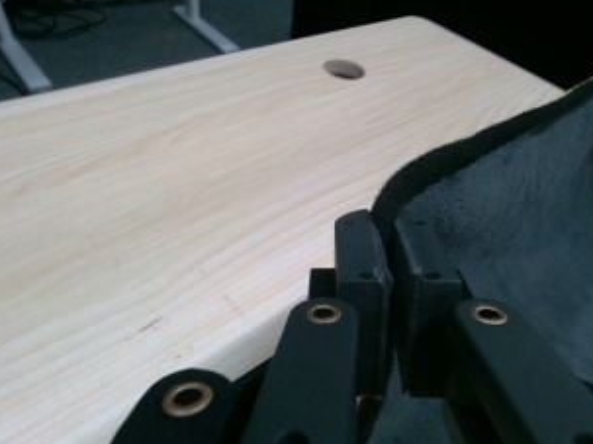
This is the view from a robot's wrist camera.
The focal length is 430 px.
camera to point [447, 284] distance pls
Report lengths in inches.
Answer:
3.0 inches
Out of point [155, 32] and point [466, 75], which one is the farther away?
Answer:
point [155, 32]
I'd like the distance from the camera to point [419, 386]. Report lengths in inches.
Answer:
3.2 inches
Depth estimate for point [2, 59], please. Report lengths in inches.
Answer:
66.9 inches
